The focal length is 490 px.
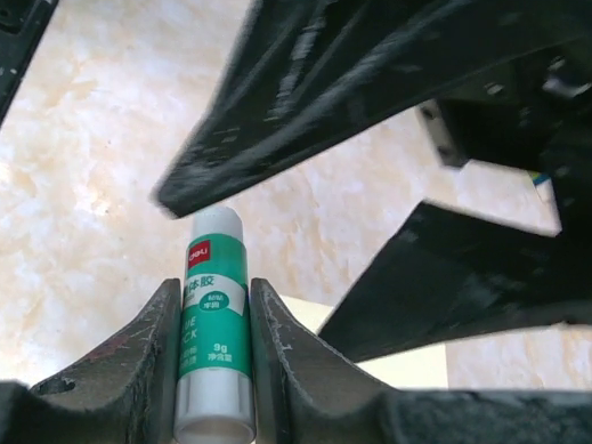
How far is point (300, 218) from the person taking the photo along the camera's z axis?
44.6 centimetres

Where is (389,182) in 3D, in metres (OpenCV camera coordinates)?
(0.093, -0.041, 0.520)

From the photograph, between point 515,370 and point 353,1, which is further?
point 515,370

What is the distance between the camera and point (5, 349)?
0.952 feet

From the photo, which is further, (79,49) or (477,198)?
(477,198)

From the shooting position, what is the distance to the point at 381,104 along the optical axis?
0.342 ft

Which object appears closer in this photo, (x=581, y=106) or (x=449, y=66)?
(x=449, y=66)

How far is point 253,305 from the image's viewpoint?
0.13 meters

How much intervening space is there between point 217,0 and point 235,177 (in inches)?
17.83

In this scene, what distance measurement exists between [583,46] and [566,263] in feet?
0.30

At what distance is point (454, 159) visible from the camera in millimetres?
191

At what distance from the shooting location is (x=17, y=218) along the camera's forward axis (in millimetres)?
324

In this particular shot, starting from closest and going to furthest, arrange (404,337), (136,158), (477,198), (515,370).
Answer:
(404,337)
(136,158)
(515,370)
(477,198)

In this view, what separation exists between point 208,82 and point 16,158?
7.40 inches

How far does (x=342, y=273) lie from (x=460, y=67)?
35.4cm

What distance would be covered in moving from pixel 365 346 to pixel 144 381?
115 millimetres

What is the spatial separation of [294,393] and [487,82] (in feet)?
0.34

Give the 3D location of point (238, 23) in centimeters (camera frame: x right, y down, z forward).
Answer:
(-6.0, -20.5, 50.5)

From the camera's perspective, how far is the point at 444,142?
0.610ft

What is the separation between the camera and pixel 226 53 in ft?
1.58

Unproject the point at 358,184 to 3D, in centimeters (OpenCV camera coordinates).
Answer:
(6.0, -3.7, 49.7)

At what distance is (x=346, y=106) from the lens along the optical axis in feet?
0.34

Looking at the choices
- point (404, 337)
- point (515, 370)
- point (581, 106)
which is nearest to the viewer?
point (581, 106)
